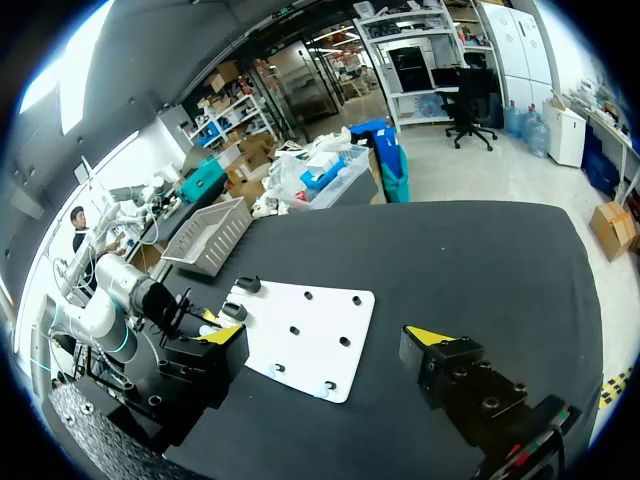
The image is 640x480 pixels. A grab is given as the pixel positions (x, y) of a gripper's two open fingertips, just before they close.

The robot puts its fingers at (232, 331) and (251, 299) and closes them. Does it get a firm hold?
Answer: Yes

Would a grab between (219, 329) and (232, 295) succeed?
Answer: No

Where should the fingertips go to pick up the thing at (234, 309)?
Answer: [[233, 325], [244, 302]]

